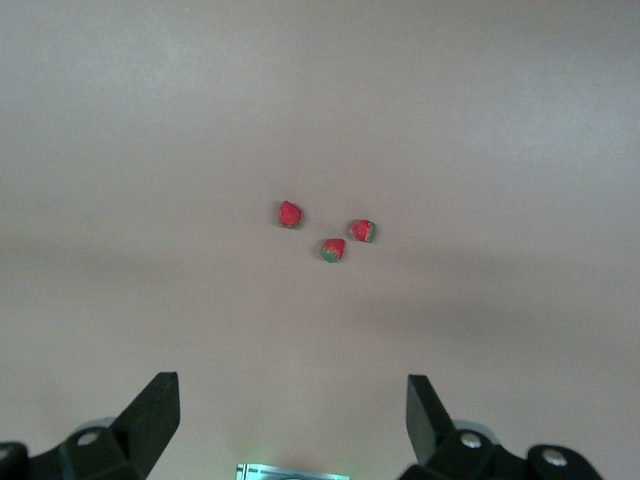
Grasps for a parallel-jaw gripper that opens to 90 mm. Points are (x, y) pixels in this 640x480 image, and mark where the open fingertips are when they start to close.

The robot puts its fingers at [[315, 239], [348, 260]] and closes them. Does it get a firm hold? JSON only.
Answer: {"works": true}

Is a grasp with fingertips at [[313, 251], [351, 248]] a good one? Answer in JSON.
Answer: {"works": true}

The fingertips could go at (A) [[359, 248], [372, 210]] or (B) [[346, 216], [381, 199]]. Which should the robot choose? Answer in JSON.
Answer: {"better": "A", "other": "misses"}

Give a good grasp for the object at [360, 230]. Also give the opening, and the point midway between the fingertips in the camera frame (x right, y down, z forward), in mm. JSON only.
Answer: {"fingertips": [[346, 236], [380, 221]], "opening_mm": 53, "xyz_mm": [57, -18, 542]}

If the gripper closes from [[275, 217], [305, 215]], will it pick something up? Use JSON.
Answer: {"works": true}

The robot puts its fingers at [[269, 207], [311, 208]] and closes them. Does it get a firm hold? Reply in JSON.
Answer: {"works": true}

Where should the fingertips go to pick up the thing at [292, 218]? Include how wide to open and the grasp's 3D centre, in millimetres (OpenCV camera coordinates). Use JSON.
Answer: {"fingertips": [[272, 213], [308, 213]], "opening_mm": 49, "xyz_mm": [-44, -39, 539]}

